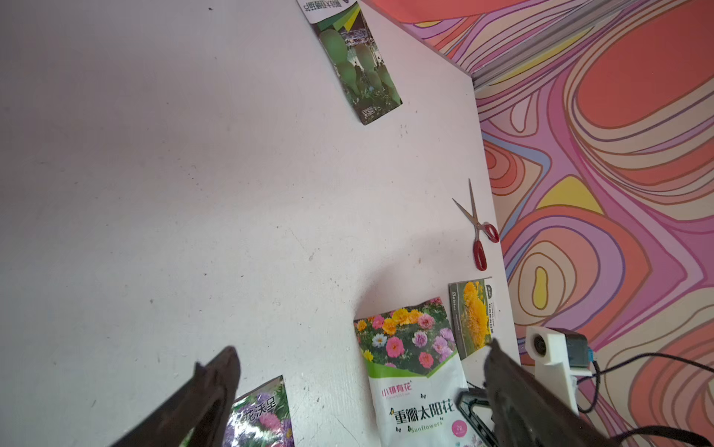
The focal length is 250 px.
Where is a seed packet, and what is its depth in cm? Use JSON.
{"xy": [405, 339], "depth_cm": 27.7}
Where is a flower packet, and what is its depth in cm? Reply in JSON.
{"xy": [259, 425], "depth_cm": 20.7}
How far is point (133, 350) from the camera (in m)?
0.17
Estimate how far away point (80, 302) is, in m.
0.15
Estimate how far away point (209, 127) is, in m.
0.22
